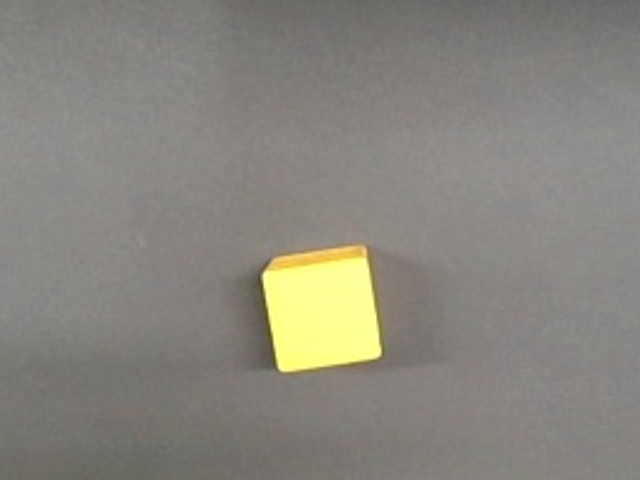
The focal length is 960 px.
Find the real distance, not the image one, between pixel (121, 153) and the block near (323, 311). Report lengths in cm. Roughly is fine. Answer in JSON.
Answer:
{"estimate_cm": 14}
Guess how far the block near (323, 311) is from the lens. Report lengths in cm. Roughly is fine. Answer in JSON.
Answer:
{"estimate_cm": 45}
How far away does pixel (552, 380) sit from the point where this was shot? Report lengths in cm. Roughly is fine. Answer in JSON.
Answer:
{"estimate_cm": 50}
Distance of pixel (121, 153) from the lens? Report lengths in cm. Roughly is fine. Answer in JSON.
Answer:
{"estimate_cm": 50}
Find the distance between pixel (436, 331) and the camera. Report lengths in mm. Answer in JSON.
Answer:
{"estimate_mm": 501}
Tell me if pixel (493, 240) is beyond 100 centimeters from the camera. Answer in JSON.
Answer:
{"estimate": false}
